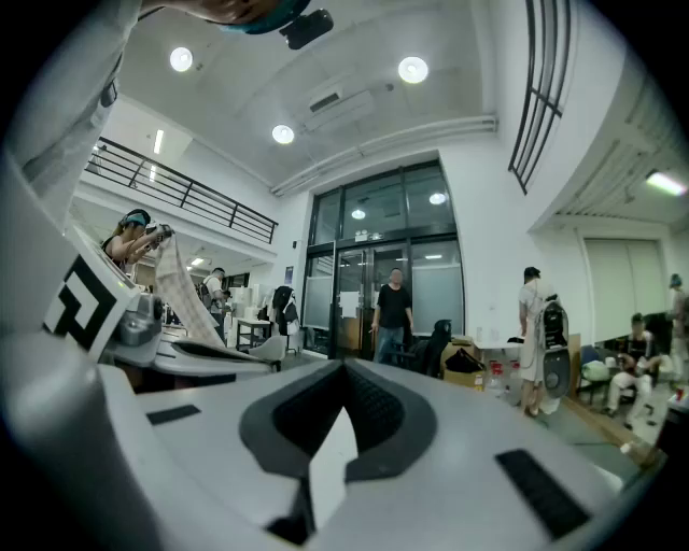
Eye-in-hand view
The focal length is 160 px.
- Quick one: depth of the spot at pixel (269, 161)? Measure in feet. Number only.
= 11.7
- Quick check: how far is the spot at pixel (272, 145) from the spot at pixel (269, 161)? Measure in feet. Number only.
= 1.7
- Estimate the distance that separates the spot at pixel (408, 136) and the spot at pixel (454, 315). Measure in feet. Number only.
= 12.5
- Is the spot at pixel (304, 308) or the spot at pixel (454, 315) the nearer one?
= spot at pixel (454, 315)
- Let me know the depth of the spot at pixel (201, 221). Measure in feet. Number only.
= 8.5
